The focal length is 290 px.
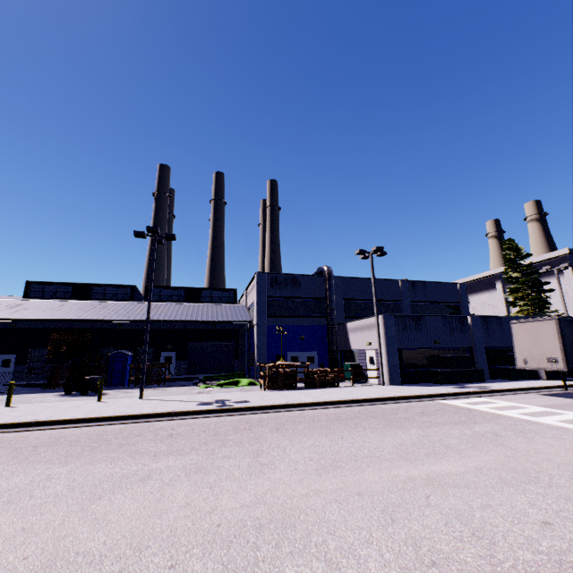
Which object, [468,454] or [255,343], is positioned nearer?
[468,454]

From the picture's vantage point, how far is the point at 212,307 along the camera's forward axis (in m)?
31.7

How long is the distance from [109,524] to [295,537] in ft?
9.85

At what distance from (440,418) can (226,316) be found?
69.6 feet

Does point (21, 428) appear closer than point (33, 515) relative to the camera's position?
No

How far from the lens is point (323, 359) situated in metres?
27.6

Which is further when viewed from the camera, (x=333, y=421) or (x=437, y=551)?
(x=333, y=421)

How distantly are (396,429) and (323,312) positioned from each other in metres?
19.1

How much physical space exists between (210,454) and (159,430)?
12.1 feet

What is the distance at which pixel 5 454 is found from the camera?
8.07m

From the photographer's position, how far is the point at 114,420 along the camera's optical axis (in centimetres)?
1163

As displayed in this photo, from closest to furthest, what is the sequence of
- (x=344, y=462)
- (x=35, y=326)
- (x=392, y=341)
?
1. (x=344, y=462)
2. (x=392, y=341)
3. (x=35, y=326)

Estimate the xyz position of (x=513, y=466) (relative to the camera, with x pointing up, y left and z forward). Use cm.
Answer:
(-411, -520, 656)

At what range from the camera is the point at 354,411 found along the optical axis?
12898mm

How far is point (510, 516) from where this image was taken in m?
4.60

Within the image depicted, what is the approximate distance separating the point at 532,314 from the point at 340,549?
34.9m

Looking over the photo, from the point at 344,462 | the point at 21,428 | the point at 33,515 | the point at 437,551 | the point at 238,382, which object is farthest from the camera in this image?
the point at 238,382

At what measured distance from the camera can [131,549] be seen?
3998 millimetres

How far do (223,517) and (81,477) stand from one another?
393 cm

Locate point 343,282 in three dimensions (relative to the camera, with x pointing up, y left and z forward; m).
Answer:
(0.42, -5.96, 30.02)

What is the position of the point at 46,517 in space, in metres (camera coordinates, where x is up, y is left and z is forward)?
(-3.90, 4.07, 4.85)

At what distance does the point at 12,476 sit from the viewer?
654 centimetres

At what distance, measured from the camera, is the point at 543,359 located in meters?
15.7
